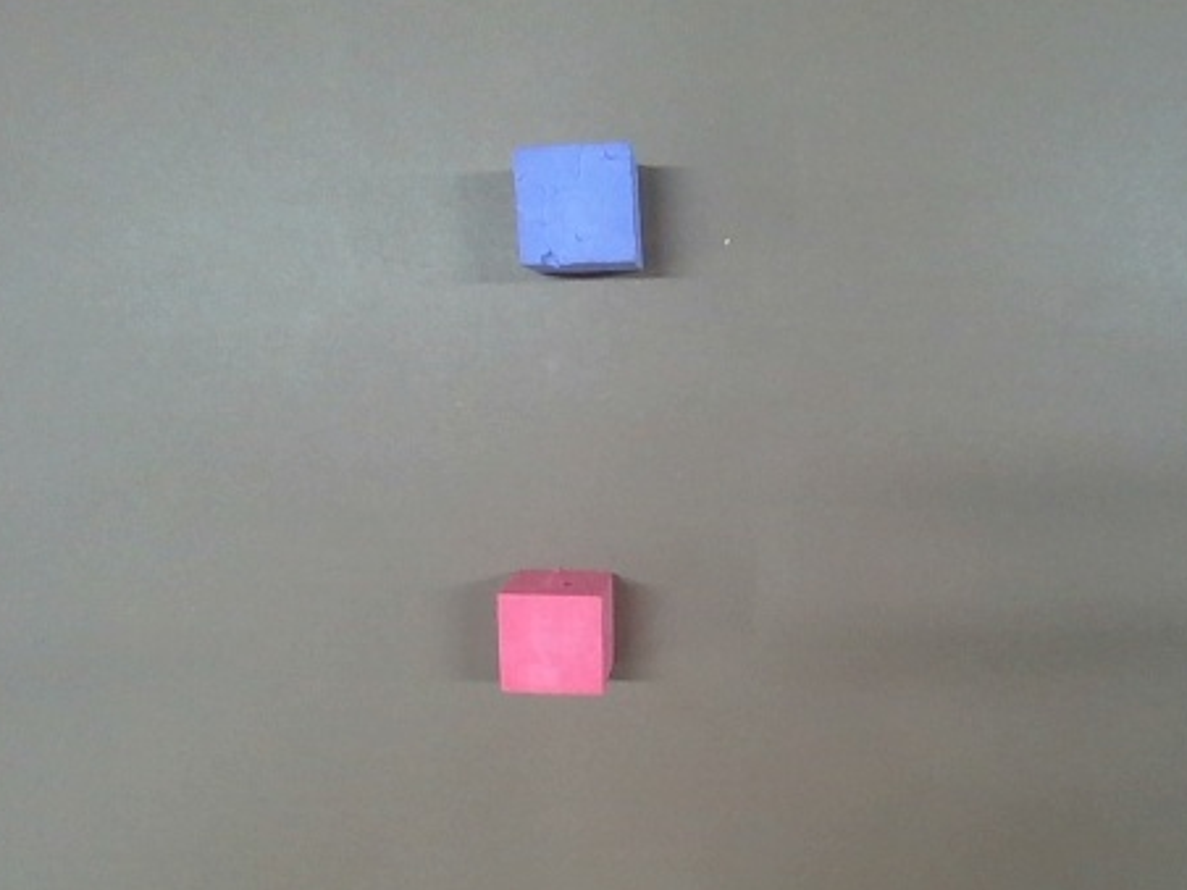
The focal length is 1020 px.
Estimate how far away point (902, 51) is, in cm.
55.7
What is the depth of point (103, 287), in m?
0.597
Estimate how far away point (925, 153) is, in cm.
56.9
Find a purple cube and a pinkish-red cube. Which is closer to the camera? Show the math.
Purple cube: at (579, 206), depth ≈ 52.4 cm
Pinkish-red cube: at (555, 631), depth ≈ 58.1 cm
Depths: 52.4 < 58.1
Closer to the camera: purple cube
